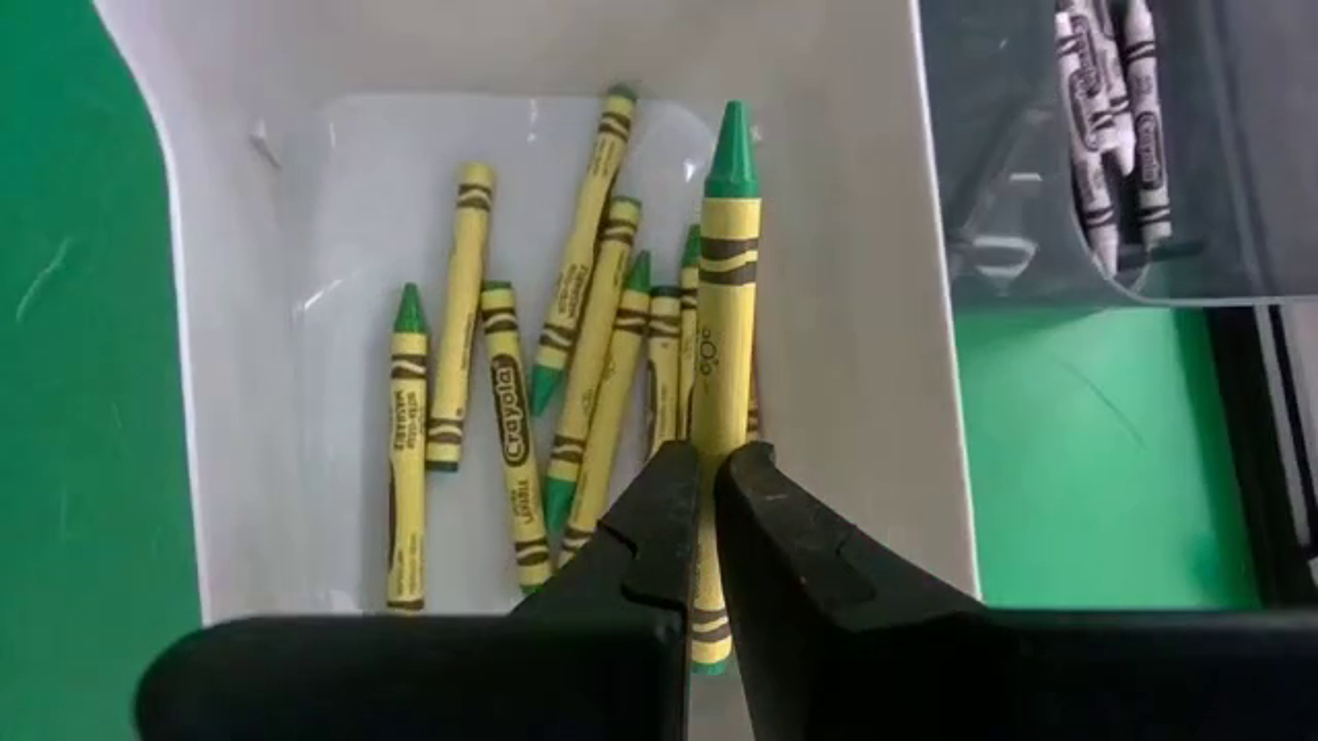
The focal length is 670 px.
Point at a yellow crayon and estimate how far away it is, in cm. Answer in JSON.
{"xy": [445, 422], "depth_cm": 17.0}
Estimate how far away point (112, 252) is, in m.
0.157
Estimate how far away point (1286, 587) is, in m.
0.246
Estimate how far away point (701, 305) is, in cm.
9.9
